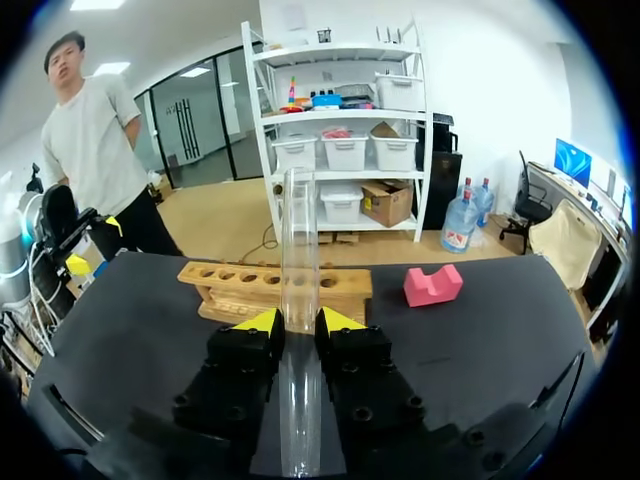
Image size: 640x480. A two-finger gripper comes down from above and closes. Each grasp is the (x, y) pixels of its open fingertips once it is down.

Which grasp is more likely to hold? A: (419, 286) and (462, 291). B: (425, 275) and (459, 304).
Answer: B

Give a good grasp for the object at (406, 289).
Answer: [[424, 272], [437, 312]]

